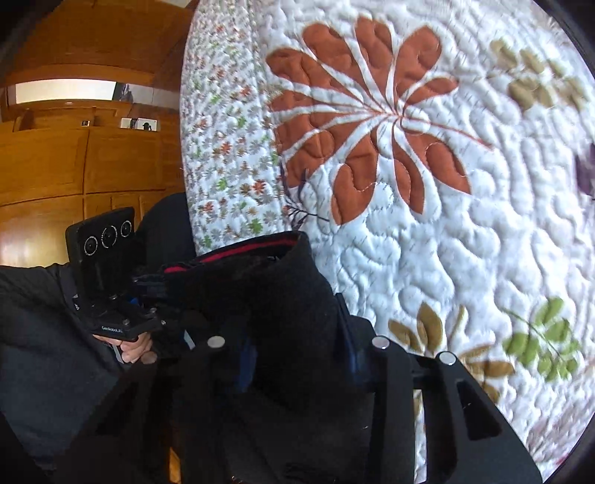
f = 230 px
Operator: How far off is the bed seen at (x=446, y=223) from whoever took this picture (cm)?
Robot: Maybe 11.1 cm.
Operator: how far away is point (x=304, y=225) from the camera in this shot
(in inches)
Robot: It's about 6.7 in away.
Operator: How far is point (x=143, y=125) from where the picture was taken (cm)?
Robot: Depth: 93.3 cm.
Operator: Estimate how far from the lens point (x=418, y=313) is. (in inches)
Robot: It's roughly 5.1 in from the lens.
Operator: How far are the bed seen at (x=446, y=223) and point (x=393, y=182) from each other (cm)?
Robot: Best guess: 4.0 cm.
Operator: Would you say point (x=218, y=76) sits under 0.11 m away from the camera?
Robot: No.
